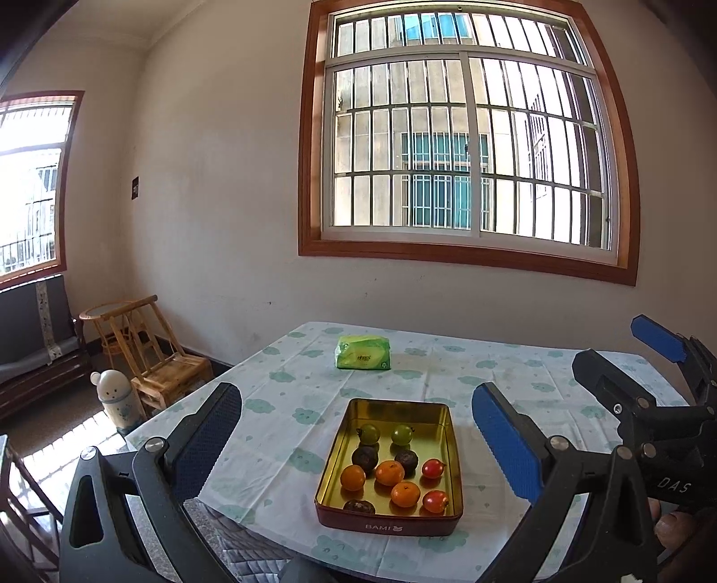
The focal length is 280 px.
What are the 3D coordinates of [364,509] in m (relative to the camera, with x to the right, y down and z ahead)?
(0.010, 0.247, 0.268)

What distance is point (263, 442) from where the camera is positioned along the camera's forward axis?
16.18 inches

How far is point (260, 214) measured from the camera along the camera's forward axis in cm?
128.8

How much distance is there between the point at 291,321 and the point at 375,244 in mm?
576

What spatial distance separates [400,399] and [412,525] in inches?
12.51

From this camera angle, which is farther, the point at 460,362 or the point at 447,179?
the point at 447,179

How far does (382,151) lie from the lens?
47.99 inches

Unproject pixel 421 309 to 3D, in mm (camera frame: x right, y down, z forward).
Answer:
(263, 17, 1103)

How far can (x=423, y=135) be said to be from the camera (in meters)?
1.124

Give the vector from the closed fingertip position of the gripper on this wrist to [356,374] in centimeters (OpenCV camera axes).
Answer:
(0.1, 13.2, 52.3)

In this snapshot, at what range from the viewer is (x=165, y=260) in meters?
1.691

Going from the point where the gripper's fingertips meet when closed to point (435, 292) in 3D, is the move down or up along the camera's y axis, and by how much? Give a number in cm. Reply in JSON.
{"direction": "up", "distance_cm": 8.6}

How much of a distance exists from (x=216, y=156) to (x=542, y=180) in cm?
175.7

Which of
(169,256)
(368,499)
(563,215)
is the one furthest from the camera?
(169,256)

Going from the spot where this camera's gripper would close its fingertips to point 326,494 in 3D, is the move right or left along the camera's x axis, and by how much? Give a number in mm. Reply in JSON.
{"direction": "left", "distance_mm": 41}

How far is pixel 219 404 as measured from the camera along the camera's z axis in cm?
8.9

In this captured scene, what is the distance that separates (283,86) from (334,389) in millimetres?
1459

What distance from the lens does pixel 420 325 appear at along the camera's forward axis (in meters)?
1.118

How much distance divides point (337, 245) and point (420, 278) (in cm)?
37.9

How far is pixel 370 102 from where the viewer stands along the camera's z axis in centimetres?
115.9

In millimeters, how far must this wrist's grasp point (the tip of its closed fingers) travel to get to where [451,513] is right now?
301

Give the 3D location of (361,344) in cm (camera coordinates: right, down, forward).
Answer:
(1.3, 9.7, 67.3)

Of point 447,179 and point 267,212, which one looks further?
point 267,212

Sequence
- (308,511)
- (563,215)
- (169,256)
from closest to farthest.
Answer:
(308,511), (563,215), (169,256)

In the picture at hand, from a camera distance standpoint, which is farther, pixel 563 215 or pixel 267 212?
pixel 267 212

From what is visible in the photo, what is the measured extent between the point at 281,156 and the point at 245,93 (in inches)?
22.47

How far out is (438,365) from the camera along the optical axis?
2.264 ft
